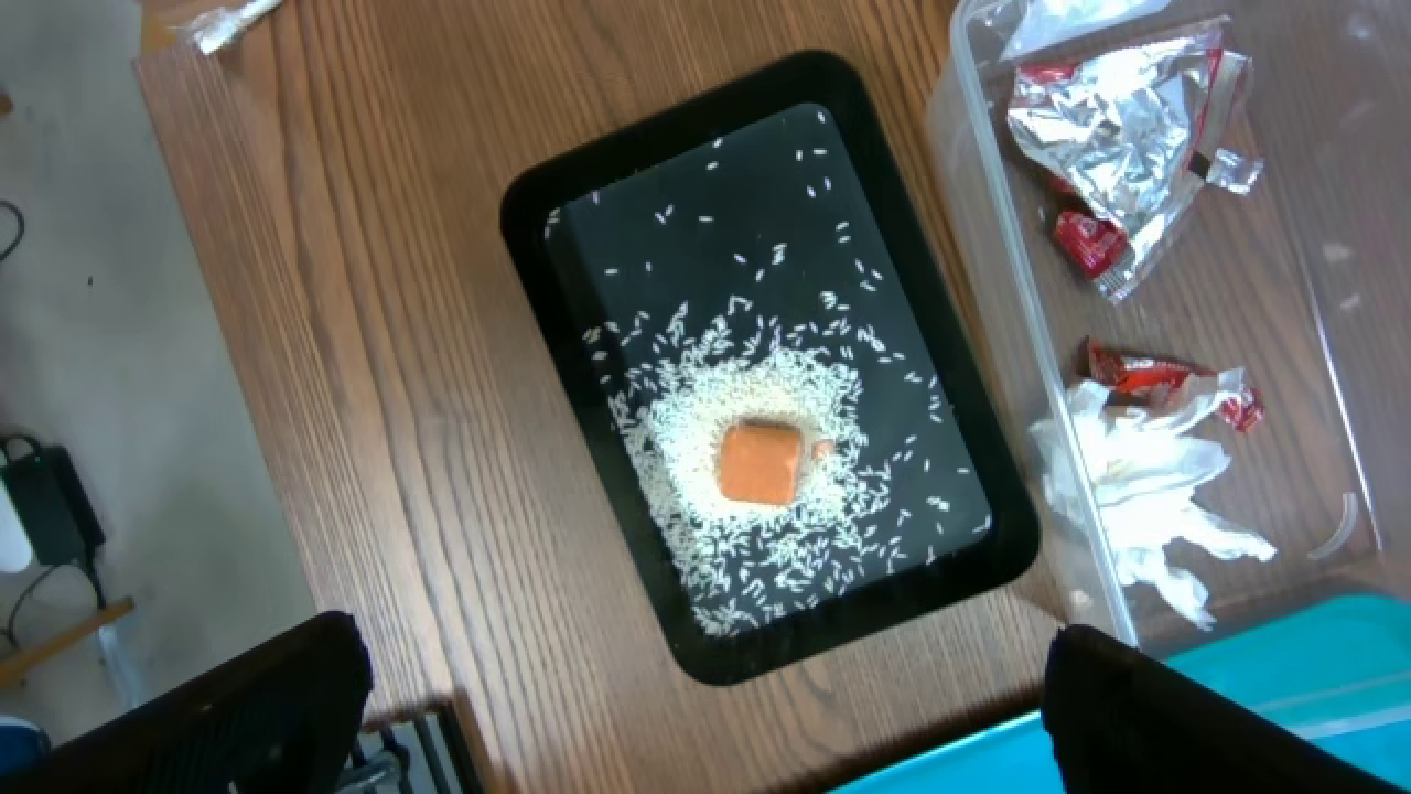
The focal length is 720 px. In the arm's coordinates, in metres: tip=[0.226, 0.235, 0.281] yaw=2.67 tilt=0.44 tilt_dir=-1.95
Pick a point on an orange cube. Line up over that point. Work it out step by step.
Orange cube: at (761, 451)
Spot straight below the gripper: (728, 458)
Error right in the picture ≈ 0.016 m
Error up in the picture ≈ 0.004 m
Picture right, in the arm's axes = (cos(yaw), sin(yaw)) = (cos(2.67), sin(2.67)) = (-0.891, 0.454)
Picture up, in the arm's axes = (-sin(yaw), cos(yaw)) = (-0.454, -0.891)
Move = error right * picture right + error up * picture up = 0.016 * (-0.891, 0.454) + 0.004 * (-0.454, -0.891) = (-0.016, 0.004) m
New position = tip + move = (0.226, 0.235) + (-0.016, 0.004) = (0.210, 0.239) m
Length of the move = sqrt((-0.016)^2 + 0.004^2) = 0.016 m
Lined up to begin with (within 0.02 m)? 0.016 < 0.02, so yes
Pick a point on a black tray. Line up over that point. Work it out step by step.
Black tray: at (810, 80)
Spot straight below the gripper: (728, 458)
Error right in the picture ≈ 0.041 m
Error up in the picture ≈ 0.194 m
Picture right, in the arm's axes = (cos(yaw), sin(yaw)) = (cos(2.67), sin(2.67)) = (-0.891, 0.454)
Picture up, in the arm's axes = (-sin(yaw), cos(yaw)) = (-0.454, -0.891)
Move = error right * picture right + error up * picture up = 0.041 * (-0.891, 0.454) + 0.194 * (-0.454, -0.891) = (-0.125, -0.154) m
New position = tip + move = (0.226, 0.235) + (-0.125, -0.154) = (0.101, 0.081) m
Length of the move = sqrt((-0.125)^2 + (-0.154)^2) = 0.198 m
Lined up to begin with (within 0.02 m)? 0.198 >= 0.02, so no
